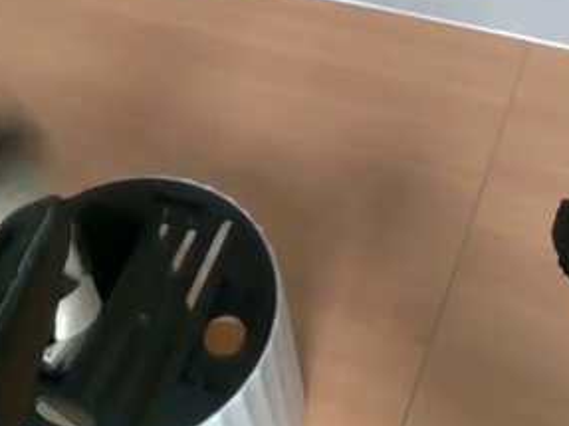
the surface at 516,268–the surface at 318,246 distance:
0.16 m
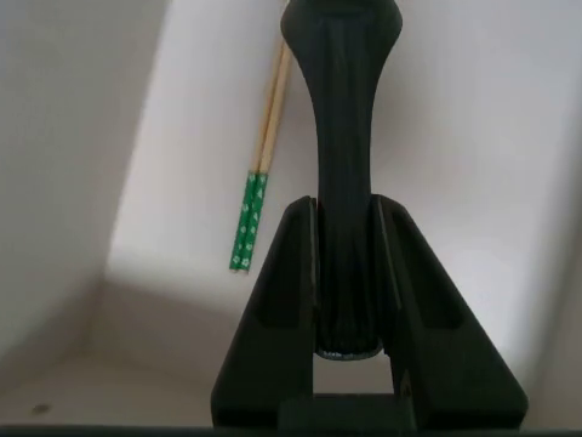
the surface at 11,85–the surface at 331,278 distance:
0.18 m
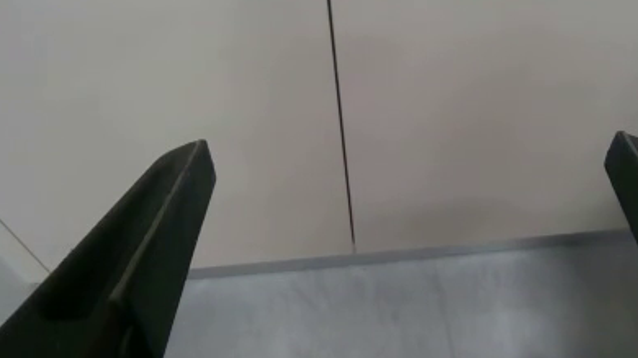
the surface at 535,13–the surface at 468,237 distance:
0.36 m
